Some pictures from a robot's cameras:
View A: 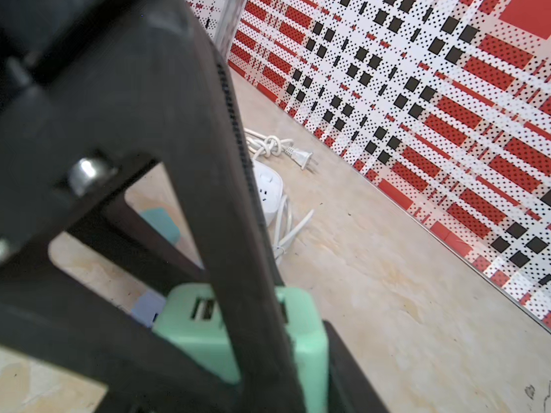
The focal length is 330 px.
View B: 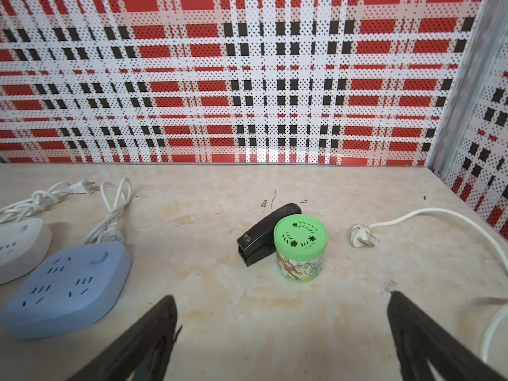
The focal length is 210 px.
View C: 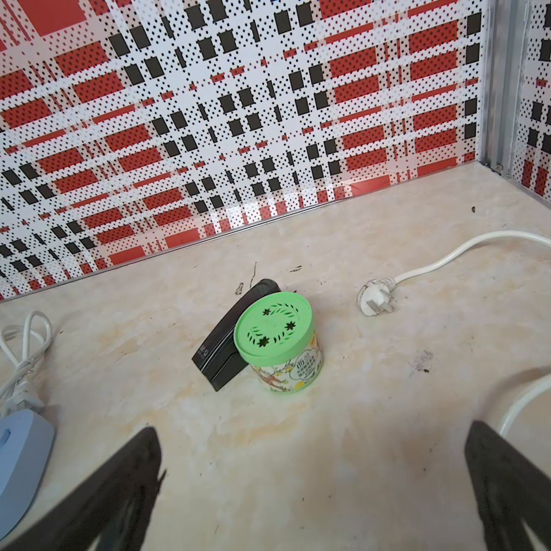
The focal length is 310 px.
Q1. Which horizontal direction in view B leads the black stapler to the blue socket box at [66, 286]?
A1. left

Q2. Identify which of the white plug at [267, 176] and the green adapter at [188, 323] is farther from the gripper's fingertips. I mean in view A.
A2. the white plug

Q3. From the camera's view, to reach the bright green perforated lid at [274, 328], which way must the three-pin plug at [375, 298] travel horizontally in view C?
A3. left

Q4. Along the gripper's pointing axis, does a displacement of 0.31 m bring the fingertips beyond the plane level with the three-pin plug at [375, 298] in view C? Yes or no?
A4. yes

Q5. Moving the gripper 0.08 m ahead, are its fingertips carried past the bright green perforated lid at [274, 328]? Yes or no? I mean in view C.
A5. no

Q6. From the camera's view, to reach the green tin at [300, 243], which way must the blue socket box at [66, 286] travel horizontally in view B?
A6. right

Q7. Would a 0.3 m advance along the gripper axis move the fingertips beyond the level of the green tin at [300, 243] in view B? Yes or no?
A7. yes

